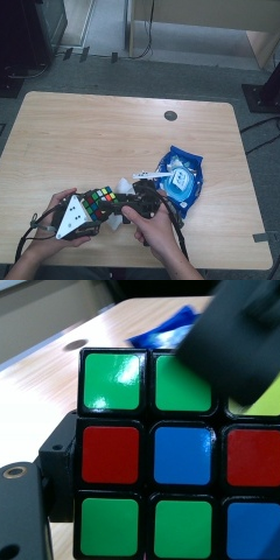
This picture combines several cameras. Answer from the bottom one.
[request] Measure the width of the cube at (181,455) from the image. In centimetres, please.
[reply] 1.5 centimetres
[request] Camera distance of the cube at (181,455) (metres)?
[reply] 0.070 metres
